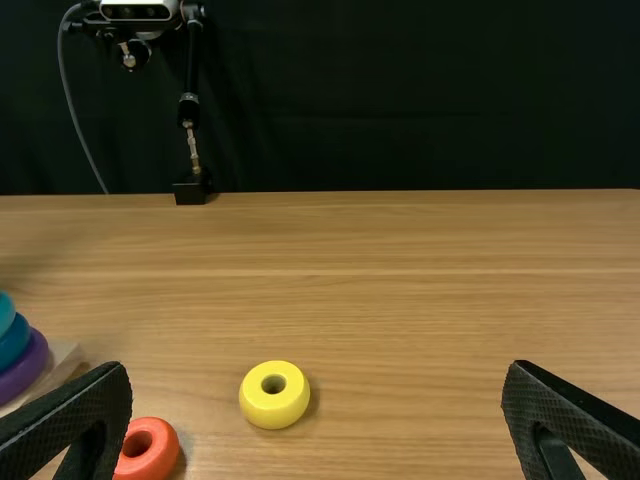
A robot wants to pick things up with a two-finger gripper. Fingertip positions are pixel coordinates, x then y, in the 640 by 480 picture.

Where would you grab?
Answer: [[226, 410], [325, 393]]

